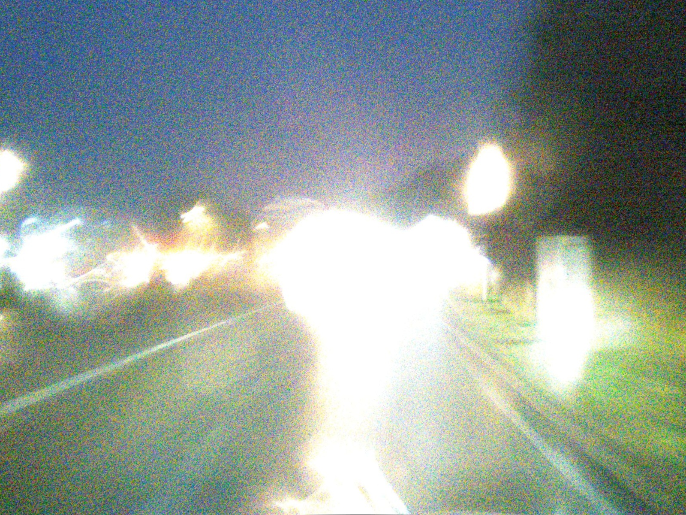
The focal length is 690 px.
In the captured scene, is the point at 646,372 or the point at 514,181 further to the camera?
the point at 514,181

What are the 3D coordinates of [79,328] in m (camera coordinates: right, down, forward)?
(-5.03, 1.28, 13.32)

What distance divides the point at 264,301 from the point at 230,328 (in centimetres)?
771

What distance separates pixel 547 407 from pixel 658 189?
361 inches

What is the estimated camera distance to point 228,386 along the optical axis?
801 cm

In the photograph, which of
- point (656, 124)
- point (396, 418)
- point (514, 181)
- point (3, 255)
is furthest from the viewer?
point (3, 255)

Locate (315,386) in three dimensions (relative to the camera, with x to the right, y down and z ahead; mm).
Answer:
(-316, 1410, 7976)

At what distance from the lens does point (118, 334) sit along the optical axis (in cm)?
1240

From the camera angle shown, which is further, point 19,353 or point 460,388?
point 19,353

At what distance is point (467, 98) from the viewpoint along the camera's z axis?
2070cm

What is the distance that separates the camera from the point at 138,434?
5.98m

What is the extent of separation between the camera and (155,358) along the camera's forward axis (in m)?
9.83

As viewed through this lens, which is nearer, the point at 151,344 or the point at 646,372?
the point at 646,372

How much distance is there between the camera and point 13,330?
42.5 feet

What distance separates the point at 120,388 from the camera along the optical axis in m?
7.51

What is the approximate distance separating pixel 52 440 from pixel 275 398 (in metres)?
2.36

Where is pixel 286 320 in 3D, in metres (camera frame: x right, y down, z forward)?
(-1.25, 1.34, 15.45)

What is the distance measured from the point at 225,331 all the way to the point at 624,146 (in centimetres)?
859

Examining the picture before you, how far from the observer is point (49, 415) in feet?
21.1

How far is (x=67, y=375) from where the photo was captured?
27.8 ft

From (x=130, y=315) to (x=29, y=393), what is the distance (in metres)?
8.86

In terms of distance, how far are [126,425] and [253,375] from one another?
8.35 feet

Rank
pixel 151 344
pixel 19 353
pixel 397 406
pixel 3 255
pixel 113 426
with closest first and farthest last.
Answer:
pixel 113 426
pixel 397 406
pixel 19 353
pixel 151 344
pixel 3 255
